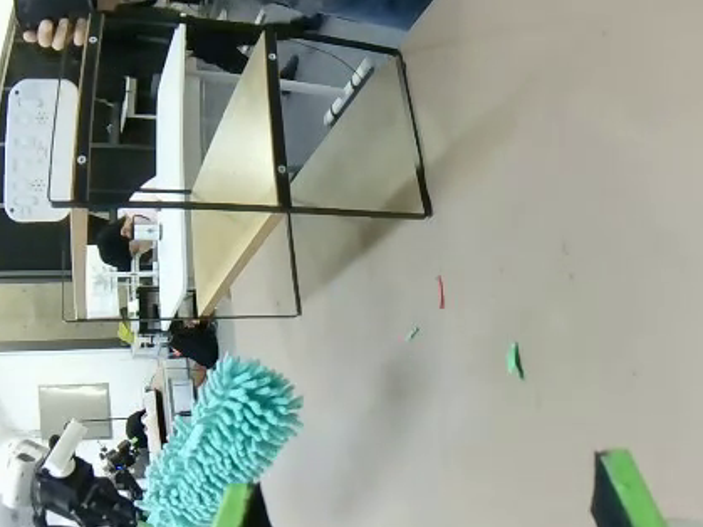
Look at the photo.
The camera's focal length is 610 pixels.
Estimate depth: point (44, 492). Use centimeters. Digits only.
61
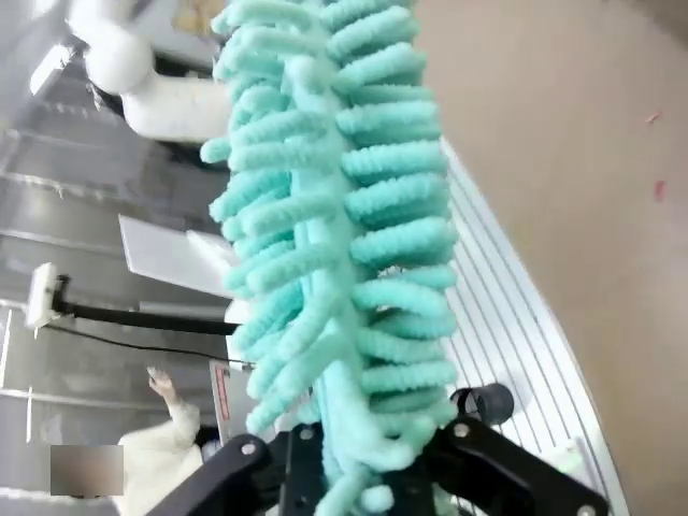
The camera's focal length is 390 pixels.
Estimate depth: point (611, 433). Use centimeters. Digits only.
35
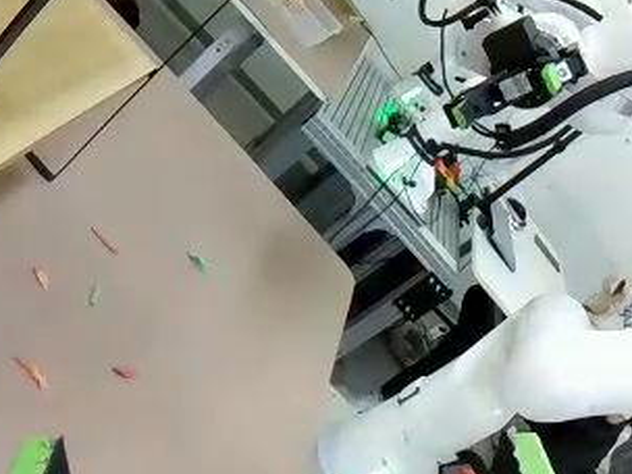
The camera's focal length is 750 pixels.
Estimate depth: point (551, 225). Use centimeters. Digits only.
320
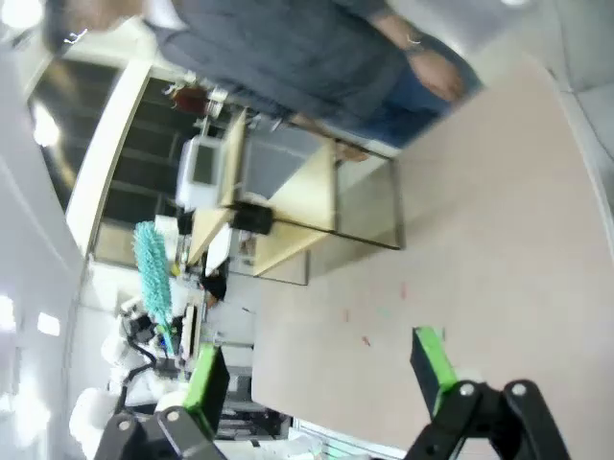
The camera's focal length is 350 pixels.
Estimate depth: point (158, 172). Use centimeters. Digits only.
422
